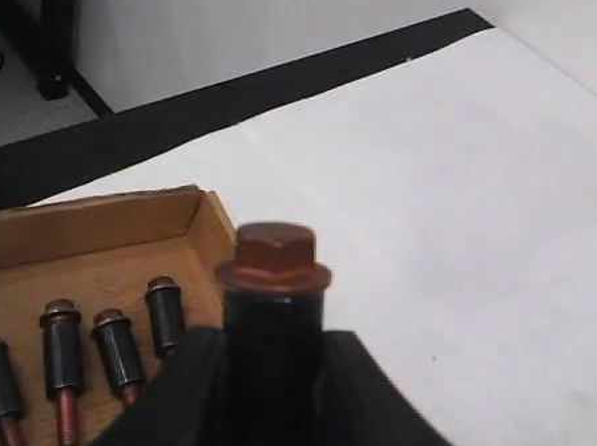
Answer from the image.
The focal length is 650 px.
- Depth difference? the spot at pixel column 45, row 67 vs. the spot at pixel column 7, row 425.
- 117.6 centimeters
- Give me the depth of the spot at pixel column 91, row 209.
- 33.9 centimeters
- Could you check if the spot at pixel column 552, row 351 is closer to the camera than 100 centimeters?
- yes
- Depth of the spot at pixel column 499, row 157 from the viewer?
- 54.4 centimeters
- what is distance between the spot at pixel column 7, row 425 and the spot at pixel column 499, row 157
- 41.4 centimeters
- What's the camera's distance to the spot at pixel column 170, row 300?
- 34.2 centimeters
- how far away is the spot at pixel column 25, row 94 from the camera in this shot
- 146.9 centimeters
